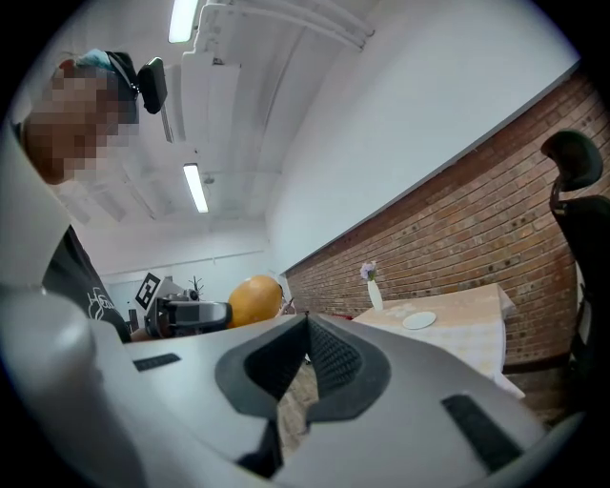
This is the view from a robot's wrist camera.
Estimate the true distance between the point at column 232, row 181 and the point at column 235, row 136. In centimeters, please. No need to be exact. 102 centimeters
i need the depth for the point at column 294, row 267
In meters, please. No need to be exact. 3.06 meters
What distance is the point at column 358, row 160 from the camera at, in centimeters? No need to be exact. 107 centimeters
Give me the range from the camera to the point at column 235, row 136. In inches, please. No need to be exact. 70 inches
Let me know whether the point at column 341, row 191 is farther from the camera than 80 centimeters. Yes
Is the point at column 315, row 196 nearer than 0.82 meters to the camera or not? No
